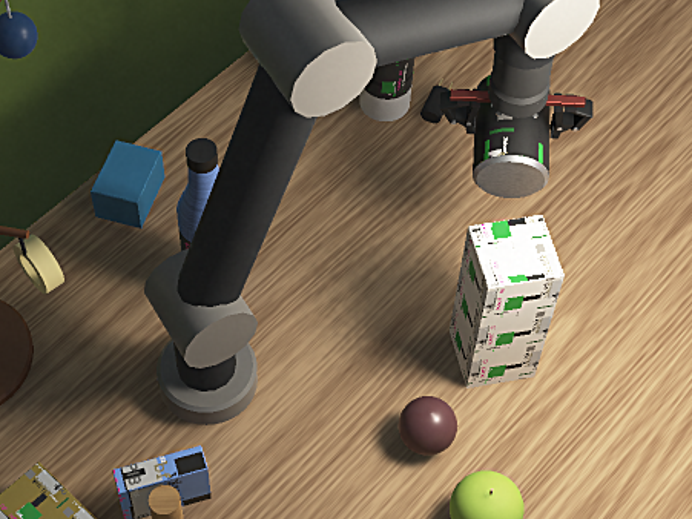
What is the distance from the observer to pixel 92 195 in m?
1.491

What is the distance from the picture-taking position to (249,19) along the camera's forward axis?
3.503ft

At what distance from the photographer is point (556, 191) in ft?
5.138

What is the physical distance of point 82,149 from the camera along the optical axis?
83.01 inches

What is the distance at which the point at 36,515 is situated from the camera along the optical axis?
1270mm

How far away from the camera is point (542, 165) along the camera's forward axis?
1.316m

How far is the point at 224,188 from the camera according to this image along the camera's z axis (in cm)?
116.1
